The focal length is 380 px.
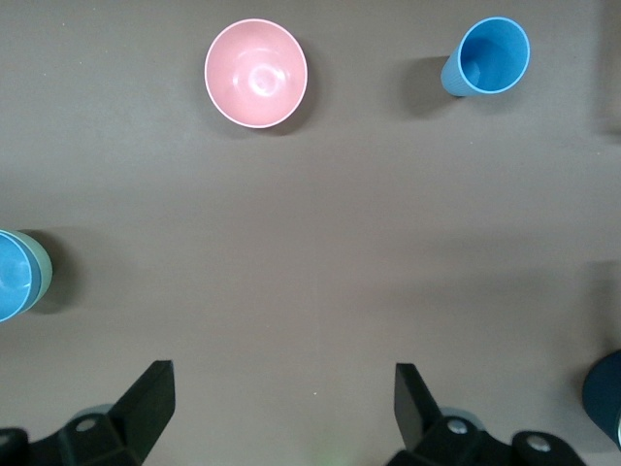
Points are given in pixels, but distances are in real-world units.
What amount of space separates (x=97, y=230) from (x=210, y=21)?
14.01 inches

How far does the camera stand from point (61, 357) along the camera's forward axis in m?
0.628

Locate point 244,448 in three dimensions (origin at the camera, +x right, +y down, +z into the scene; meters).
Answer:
(-0.120, 0.372, 0.650)

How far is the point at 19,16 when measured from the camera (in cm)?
53.0

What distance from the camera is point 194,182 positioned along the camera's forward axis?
22.28 inches

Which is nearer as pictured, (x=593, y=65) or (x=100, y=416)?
(x=100, y=416)

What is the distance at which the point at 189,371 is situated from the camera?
62.5 cm

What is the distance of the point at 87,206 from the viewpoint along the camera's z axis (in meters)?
0.578

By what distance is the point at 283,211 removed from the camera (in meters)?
0.571

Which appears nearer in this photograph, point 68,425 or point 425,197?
point 68,425

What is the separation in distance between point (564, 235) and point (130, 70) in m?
0.689

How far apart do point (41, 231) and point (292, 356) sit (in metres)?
0.447

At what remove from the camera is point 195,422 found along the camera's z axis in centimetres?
64.4

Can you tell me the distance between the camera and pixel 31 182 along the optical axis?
1.880 feet

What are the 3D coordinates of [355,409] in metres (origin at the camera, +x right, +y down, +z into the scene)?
(0.072, 0.294, 0.630)

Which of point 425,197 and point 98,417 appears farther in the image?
point 425,197

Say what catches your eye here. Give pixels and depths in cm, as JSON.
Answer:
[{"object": "pink bowl", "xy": [256, 73], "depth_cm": 52.5}, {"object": "blue cup", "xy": [487, 55], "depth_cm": 49.8}]

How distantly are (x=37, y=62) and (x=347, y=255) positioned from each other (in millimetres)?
536
